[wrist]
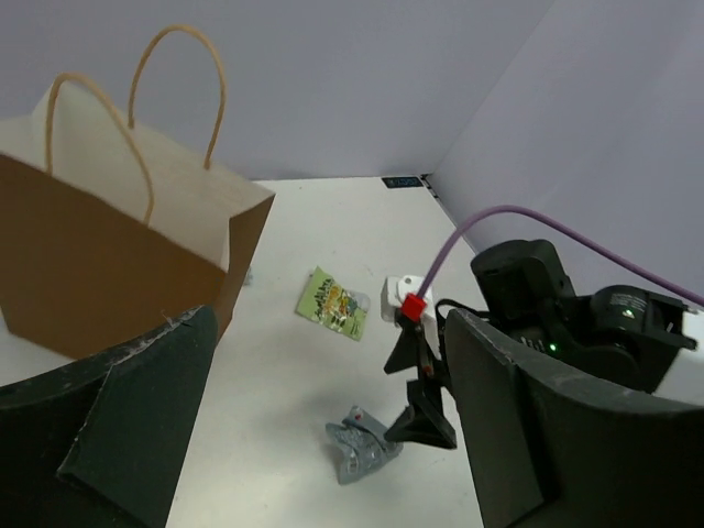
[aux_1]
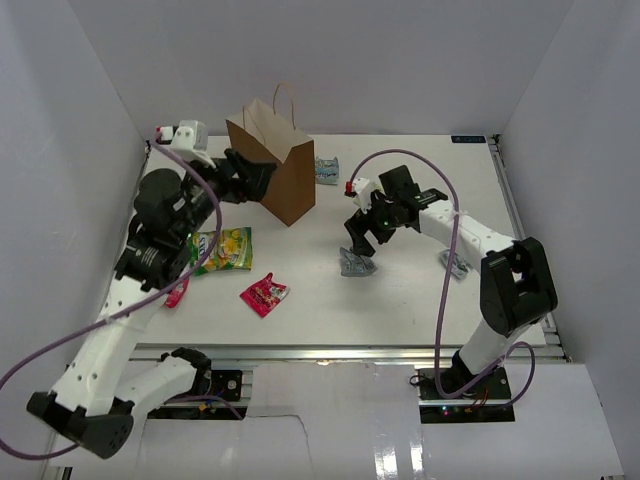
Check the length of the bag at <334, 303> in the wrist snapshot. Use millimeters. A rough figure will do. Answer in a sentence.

The maximum extent of the bag at <334, 303> in the wrist snapshot is roughly 110 mm.

